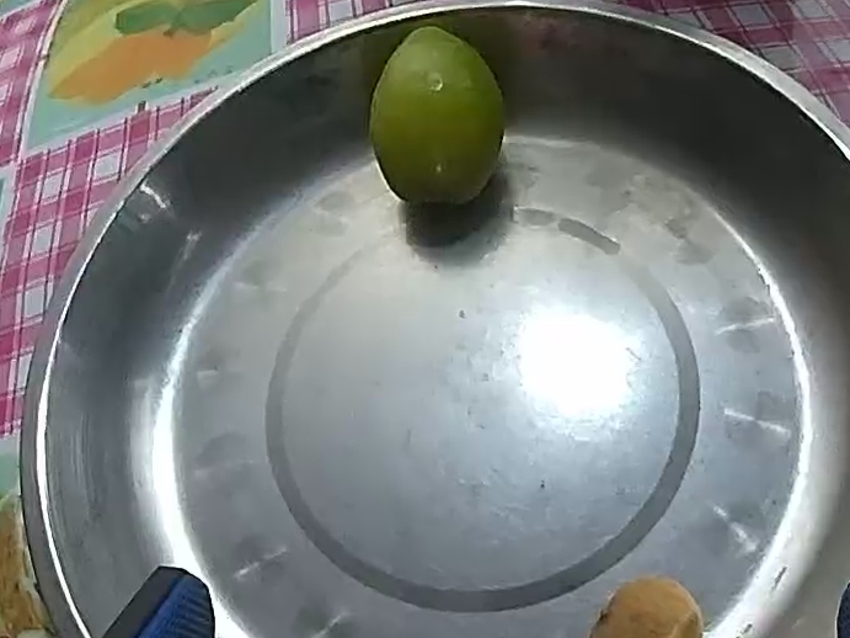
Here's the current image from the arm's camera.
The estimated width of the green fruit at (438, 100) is 1.5 inches.
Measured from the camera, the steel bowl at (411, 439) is 7.6 inches away.
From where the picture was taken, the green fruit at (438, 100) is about 7.7 inches away.
